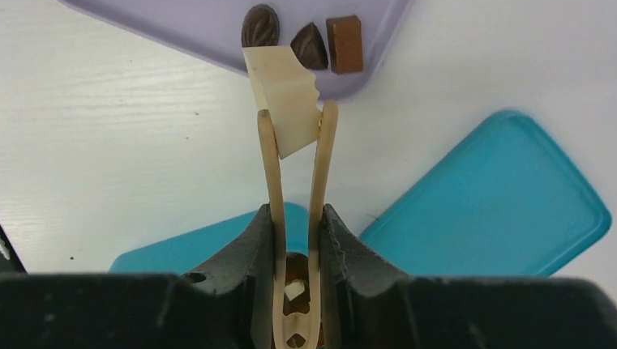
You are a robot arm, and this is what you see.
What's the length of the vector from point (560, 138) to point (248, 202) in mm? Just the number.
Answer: 266
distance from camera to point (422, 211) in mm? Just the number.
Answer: 311
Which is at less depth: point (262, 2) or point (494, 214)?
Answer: point (262, 2)
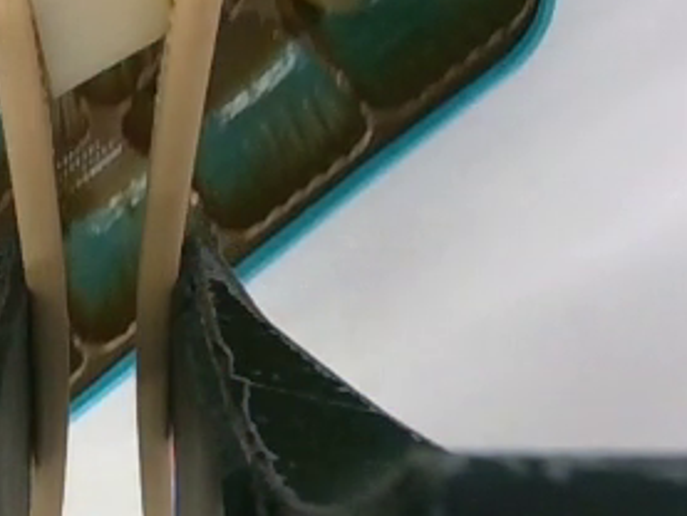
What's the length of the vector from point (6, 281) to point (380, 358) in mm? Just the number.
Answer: 231
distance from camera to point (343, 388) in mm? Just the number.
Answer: 95
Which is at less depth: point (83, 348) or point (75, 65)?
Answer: point (75, 65)
